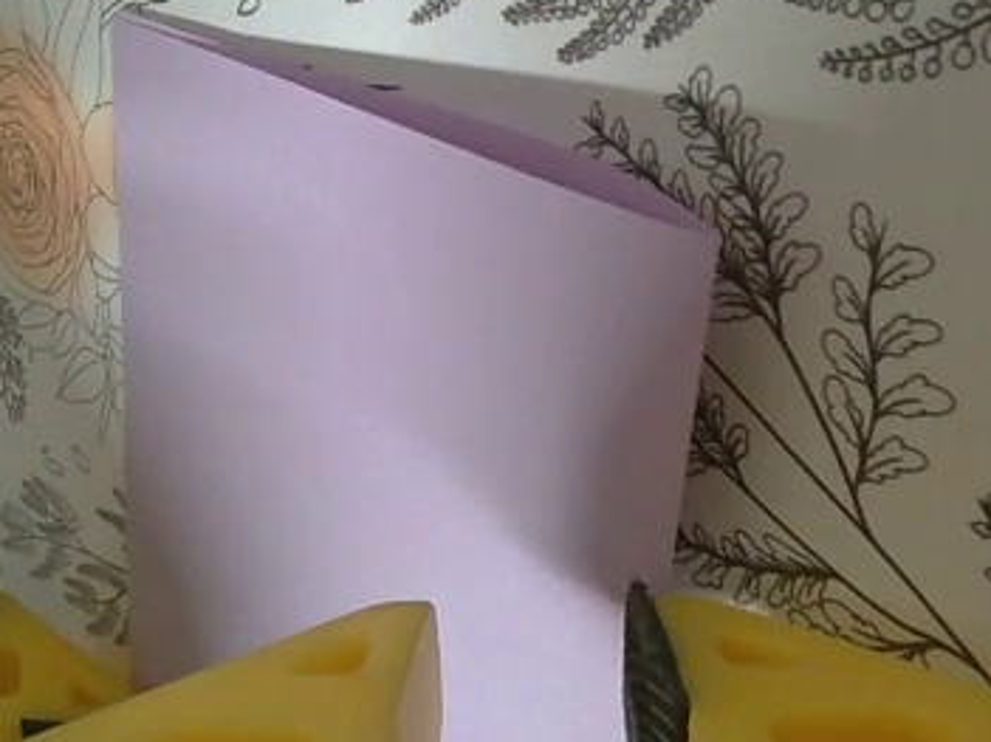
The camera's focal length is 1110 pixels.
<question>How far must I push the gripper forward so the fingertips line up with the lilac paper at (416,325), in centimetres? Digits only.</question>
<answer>3</answer>
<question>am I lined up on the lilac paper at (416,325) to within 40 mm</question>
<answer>Yes.</answer>
